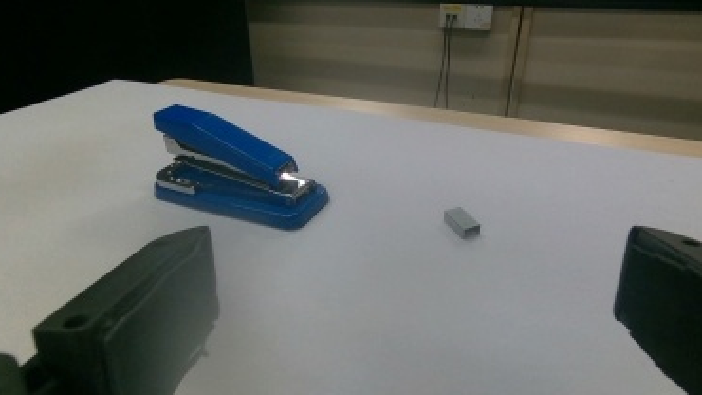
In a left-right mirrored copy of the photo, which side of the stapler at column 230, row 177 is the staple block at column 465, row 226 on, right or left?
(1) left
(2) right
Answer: 1
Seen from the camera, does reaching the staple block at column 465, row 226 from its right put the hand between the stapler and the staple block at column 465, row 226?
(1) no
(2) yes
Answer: 1
